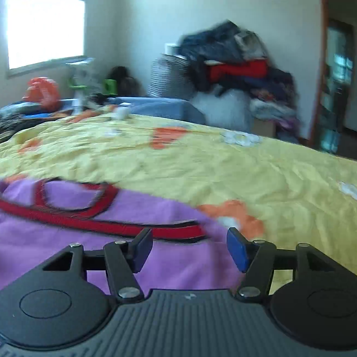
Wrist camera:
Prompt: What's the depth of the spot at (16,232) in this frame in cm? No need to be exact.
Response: around 22 centimetres

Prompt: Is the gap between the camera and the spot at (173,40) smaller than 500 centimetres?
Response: yep

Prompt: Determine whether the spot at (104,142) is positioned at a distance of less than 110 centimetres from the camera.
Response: yep

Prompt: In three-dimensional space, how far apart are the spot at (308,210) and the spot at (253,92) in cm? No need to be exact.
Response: around 167 centimetres

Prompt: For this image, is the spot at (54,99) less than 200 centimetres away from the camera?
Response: yep

